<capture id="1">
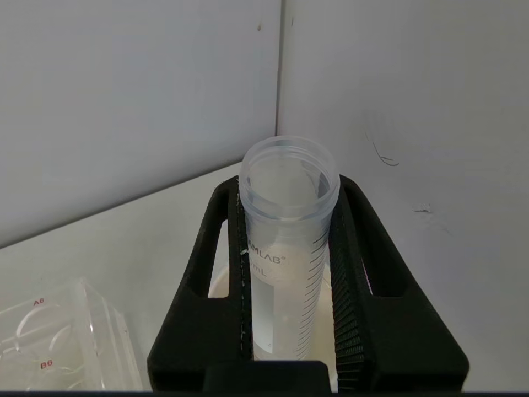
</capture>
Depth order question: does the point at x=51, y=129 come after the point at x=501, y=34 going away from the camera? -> Yes.
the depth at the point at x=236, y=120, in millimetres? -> About 332 millimetres from the camera.
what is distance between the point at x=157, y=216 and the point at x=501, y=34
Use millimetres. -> That's roughly 272 millimetres.
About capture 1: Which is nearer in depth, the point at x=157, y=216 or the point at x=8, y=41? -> The nearer one is the point at x=8, y=41.
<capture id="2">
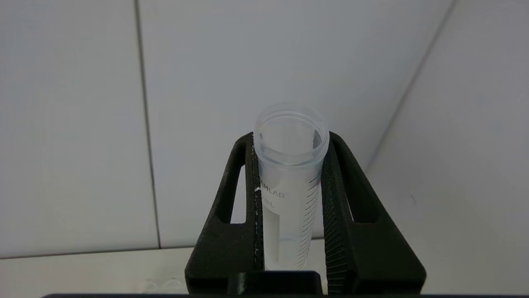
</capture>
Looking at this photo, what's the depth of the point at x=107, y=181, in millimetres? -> I'd estimate 422 millimetres.
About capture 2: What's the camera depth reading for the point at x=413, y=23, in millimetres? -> The camera is 363 millimetres from the point at x=413, y=23.
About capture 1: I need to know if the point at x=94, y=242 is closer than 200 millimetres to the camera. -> No.
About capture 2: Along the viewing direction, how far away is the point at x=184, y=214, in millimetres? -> It's 503 millimetres away.
